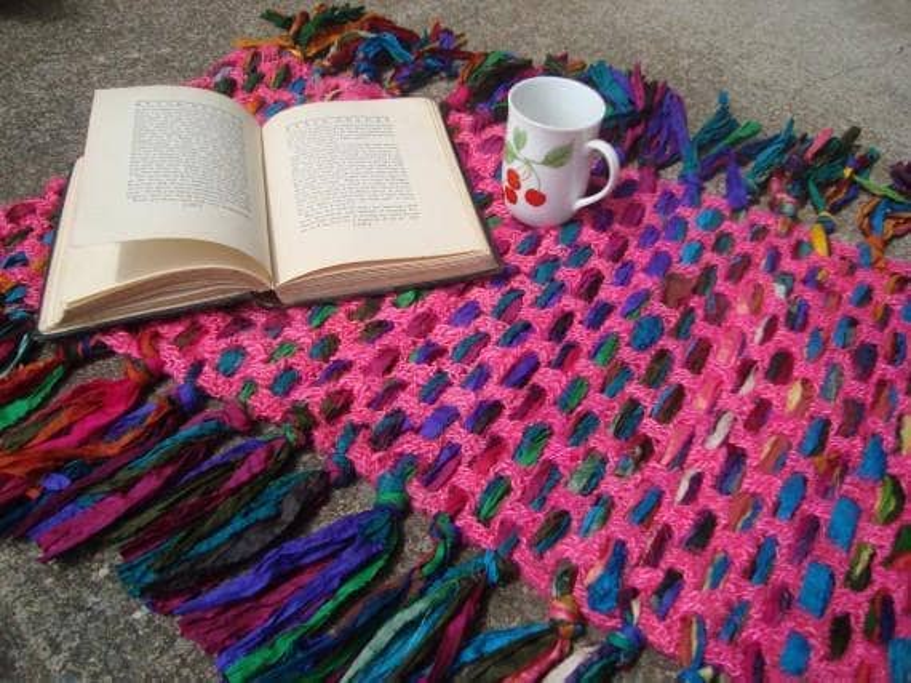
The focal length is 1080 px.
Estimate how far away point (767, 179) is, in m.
0.808
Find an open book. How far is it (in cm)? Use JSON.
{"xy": [256, 205], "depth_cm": 72.4}
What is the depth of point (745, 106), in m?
0.897
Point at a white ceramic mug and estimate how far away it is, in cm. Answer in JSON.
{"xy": [553, 149], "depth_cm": 71.1}
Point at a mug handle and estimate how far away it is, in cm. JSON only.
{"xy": [611, 173], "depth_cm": 73.2}
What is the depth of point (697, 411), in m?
0.661
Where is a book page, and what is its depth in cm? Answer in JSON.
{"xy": [363, 186], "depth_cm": 74.6}
